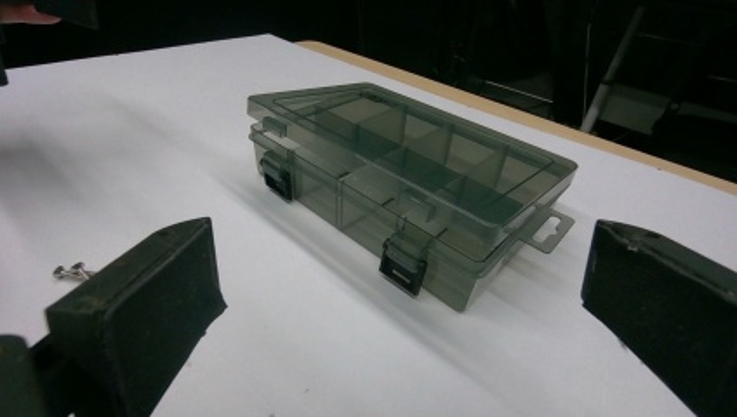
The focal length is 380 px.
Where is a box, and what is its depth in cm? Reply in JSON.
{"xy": [409, 186], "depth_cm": 19.5}
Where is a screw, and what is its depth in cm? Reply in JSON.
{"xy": [72, 270], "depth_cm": 20.9}
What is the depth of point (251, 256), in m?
0.232
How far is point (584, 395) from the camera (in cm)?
17.6
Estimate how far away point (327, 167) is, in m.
0.241
